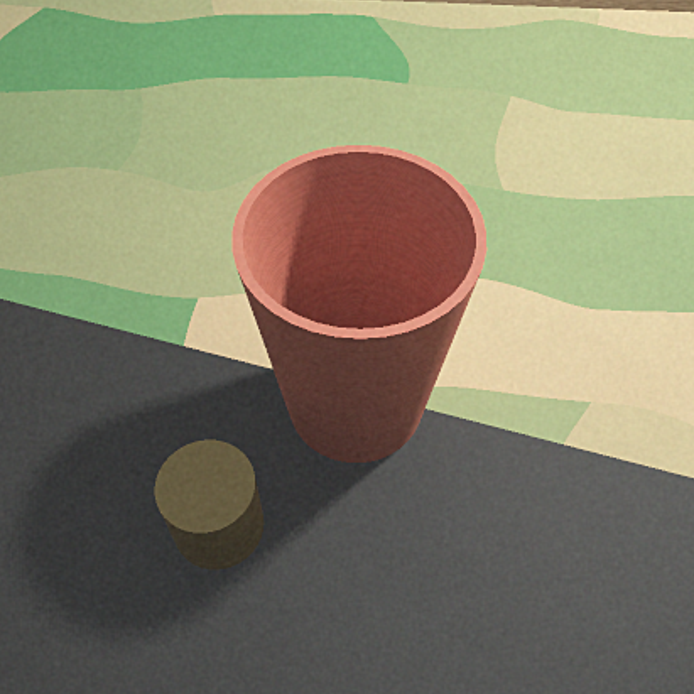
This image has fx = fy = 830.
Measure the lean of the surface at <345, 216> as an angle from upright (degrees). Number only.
7
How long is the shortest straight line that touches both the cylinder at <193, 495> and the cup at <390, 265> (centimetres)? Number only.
2.3
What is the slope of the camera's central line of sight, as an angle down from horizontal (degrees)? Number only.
56
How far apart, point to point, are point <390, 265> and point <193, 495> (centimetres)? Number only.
10.0
